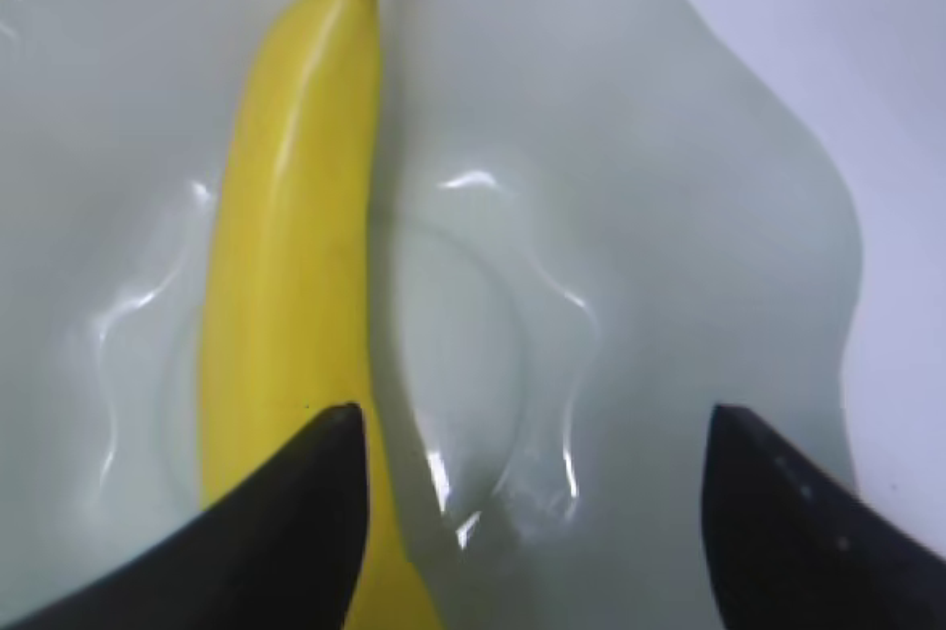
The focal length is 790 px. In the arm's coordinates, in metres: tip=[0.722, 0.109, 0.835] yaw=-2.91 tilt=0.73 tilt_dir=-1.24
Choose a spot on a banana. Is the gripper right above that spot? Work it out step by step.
Banana: at (283, 339)
Where the gripper would land: (549, 487)
Offset right in the image ≈ -0.051 m
Offset up in the image ≈ 0.025 m
Image right, in the arm's axes = (cos(yaw), sin(yaw)) = (cos(-2.91), sin(-2.91)) = (-0.973, -0.230)
Image up, in the arm's axes = (-sin(yaw), cos(yaw)) = (0.230, -0.973)
Move = offset right × image right + offset up × image up = -0.051 × (-0.973, -0.230) + 0.025 × (0.230, -0.973) = (0.055, -0.013) m
New position = tip + move = (0.722, 0.109) + (0.055, -0.013) = (0.777, 0.096) m
Distance to move = √(0.055² + (-0.013)²) = 0.057 m
Lined up (within 0.02 m)? 0.057 ≥ 0.02, so no
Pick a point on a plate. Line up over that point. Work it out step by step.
Plate: at (616, 243)
Where the gripper would land: (549, 487)
Offset right in the image ≈ 0.017 m
Offset up in the image ≈ 0.053 m
Image right, in the arm's axes = (cos(yaw), sin(yaw)) = (cos(-2.91), sin(-2.91)) = (-0.973, -0.230)
Image up, in the arm's axes = (-sin(yaw), cos(yaw)) = (0.230, -0.973)
Move = offset right × image right + offset up × image up = 0.017 × (-0.973, -0.230) + 0.053 × (0.230, -0.973) = (-0.004, -0.055) m
New position = tip + move = (0.722, 0.109) + (-0.004, -0.055) = (0.718, 0.054) m
Distance to move = √((-0.004)² + (-0.055)²) = 0.055 m
Lined up before moving (within 0.02 m)? 0.055 ≥ 0.02, so no
